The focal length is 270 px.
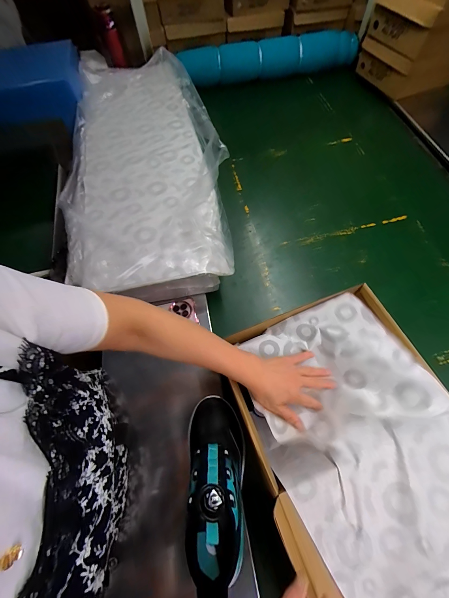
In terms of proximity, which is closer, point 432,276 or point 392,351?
point 392,351

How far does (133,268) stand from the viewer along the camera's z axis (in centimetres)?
53.5

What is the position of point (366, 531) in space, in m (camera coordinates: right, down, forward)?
(0.190, 0.309, 0.362)

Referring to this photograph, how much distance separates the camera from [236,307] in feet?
2.197

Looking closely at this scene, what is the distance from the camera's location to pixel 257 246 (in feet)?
2.399

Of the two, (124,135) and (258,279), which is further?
(124,135)

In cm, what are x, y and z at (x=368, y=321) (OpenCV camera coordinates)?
(25.1, 3.8, 47.1)

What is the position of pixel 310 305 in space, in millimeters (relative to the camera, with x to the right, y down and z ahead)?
(168, 12, 523)

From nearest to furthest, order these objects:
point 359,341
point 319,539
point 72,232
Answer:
point 319,539
point 359,341
point 72,232

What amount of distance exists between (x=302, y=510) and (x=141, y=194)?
694 millimetres

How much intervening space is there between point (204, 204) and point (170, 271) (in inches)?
7.87

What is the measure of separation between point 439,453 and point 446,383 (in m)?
0.220

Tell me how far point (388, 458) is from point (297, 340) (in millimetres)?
214

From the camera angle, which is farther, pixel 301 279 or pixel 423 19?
pixel 423 19

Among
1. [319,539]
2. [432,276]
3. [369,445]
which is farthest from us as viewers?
[432,276]

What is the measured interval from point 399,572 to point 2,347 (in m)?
0.516

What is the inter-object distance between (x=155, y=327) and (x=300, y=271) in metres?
0.453

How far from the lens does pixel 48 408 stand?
0.226 metres

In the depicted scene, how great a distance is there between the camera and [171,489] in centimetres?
62.1

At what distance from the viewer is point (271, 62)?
3.548 feet

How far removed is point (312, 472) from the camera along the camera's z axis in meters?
0.394

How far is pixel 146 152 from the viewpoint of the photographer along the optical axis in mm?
745

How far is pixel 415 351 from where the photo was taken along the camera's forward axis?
1.413 feet
